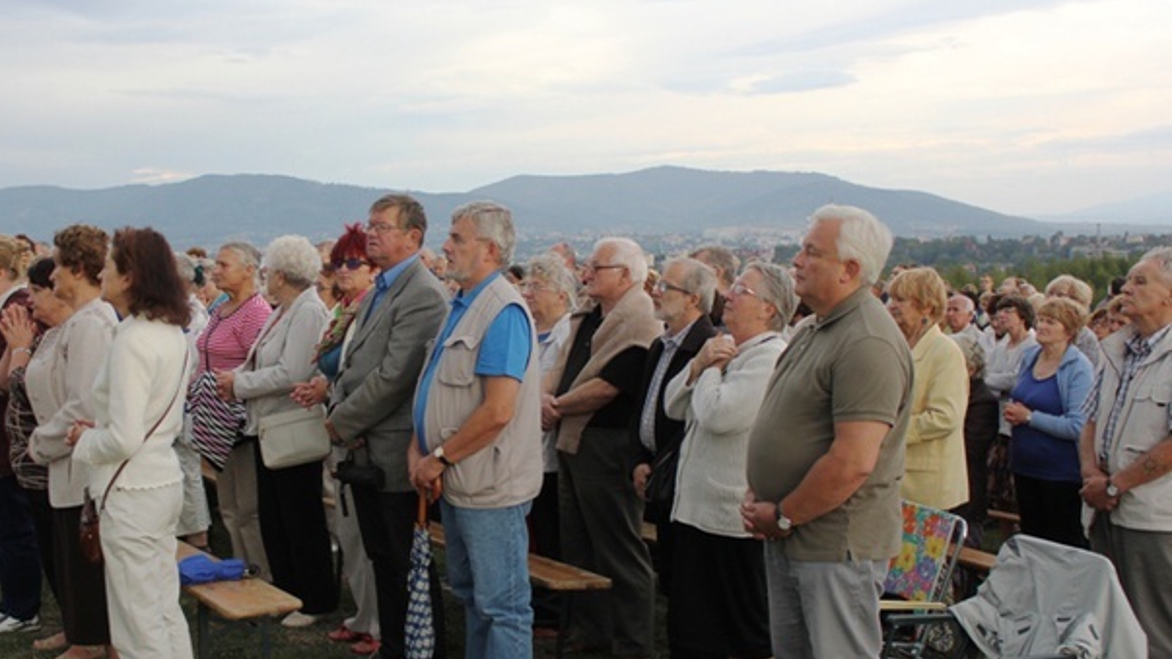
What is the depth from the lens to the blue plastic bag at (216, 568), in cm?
527.3
